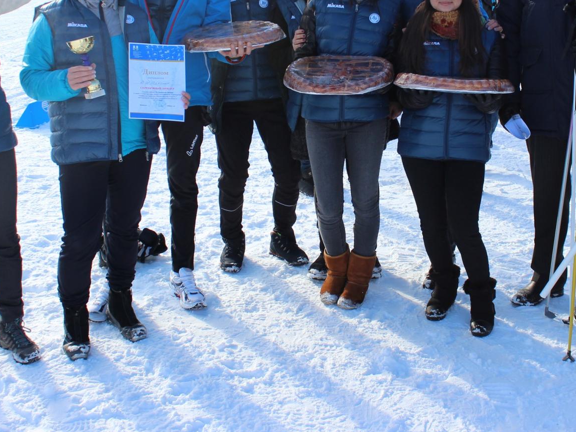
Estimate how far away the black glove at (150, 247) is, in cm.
446.1
